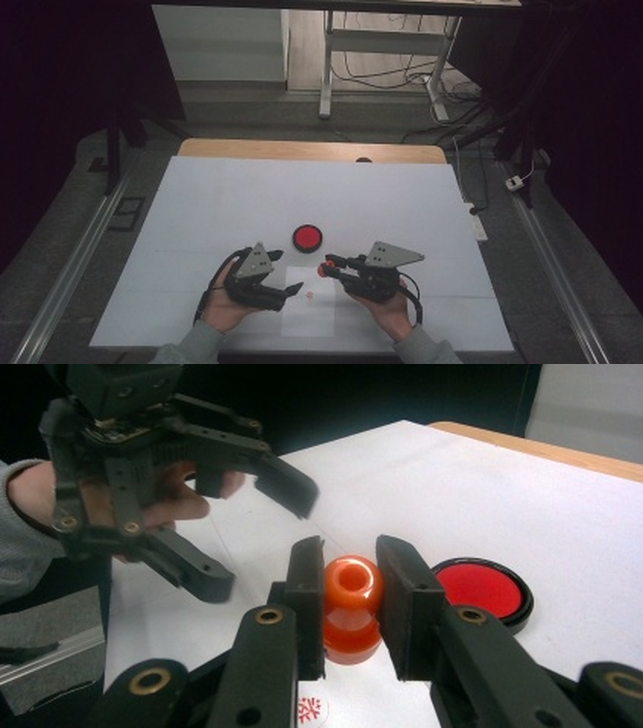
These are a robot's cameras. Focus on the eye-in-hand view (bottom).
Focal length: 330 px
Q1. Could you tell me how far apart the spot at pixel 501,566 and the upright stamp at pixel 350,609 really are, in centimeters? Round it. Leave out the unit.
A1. 19

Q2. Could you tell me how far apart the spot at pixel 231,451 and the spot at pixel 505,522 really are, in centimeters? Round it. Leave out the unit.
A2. 25

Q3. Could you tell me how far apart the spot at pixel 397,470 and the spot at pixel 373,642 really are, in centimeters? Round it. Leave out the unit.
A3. 36

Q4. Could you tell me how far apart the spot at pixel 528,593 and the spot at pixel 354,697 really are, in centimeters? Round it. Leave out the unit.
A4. 13

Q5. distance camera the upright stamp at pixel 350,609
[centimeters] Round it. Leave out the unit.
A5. 9

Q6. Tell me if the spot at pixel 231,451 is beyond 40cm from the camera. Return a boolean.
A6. false

